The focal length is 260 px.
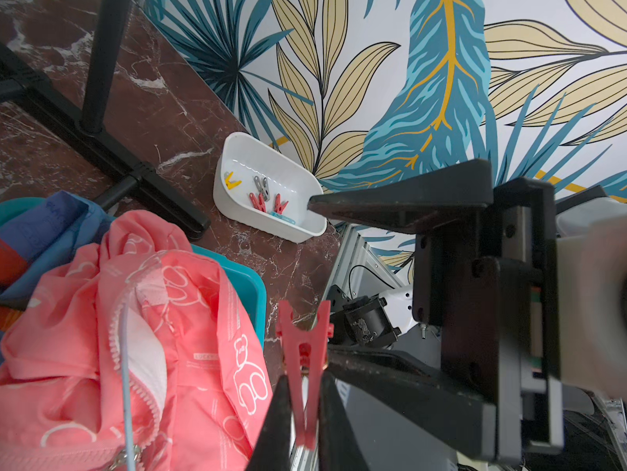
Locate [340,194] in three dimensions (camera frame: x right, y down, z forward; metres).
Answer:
(0.013, -0.018, 0.125)

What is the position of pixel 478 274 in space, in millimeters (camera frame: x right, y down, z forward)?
(74, 16, 120)

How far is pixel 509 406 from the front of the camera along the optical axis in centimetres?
10.0

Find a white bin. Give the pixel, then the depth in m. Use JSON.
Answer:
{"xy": [238, 147], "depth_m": 0.520}

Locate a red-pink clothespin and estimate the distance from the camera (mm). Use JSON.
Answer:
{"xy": [303, 346], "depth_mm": 101}

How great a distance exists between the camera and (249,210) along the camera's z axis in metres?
0.451

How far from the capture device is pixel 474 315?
0.120 metres

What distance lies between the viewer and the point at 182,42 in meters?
0.627

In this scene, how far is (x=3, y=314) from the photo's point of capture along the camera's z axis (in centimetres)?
17.3

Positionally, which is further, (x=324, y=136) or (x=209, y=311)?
(x=324, y=136)

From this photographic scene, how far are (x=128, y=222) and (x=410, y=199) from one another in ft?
0.790

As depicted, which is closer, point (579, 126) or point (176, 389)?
point (176, 389)

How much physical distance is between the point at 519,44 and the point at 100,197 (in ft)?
2.196

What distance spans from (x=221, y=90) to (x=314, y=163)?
0.959 ft

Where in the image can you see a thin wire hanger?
(124, 367)

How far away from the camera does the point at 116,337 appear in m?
0.164

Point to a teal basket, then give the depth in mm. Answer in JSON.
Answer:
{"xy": [242, 277], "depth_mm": 341}

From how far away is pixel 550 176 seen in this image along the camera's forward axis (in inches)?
21.35

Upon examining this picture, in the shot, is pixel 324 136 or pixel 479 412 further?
pixel 324 136

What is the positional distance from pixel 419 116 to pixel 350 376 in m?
0.562

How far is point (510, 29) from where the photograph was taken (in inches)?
17.22
